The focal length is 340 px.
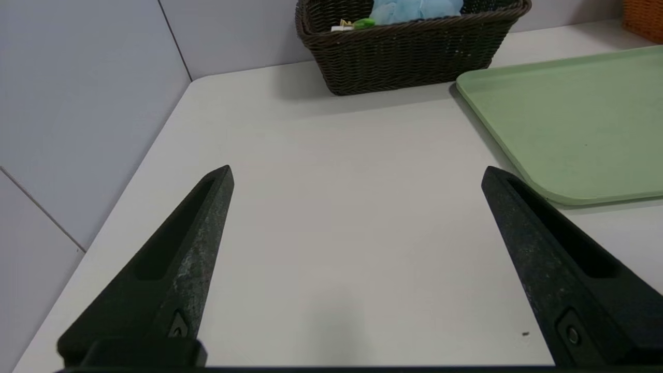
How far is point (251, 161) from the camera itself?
0.397 m

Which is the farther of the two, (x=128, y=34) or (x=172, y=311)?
(x=128, y=34)

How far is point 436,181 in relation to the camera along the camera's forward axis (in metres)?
0.332

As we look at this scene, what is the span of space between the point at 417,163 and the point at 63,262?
0.353 metres

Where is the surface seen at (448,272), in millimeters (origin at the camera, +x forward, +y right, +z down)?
(257, 93, 68)

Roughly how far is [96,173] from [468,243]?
378 millimetres

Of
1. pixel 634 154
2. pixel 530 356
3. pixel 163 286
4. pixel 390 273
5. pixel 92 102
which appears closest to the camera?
pixel 163 286

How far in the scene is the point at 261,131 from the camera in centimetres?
44.4

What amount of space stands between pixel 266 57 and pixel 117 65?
259 millimetres

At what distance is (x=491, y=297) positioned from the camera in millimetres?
238

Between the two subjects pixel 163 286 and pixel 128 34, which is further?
pixel 128 34

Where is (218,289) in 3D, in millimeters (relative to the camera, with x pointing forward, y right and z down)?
(273, -90, 87)

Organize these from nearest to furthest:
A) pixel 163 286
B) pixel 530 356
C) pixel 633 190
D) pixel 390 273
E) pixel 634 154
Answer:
1. pixel 163 286
2. pixel 530 356
3. pixel 390 273
4. pixel 633 190
5. pixel 634 154

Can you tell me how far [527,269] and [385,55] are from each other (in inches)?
15.32

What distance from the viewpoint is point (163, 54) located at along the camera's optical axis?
529 mm

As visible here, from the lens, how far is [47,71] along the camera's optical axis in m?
0.314

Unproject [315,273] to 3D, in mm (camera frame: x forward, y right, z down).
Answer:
(273, -10, 73)

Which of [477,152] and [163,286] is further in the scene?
[477,152]

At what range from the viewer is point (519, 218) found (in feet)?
0.311

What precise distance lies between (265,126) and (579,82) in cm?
41.1

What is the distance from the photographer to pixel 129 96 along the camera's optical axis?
16.89 inches

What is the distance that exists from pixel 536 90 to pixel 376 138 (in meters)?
0.219

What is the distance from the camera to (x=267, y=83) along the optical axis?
55.1 centimetres
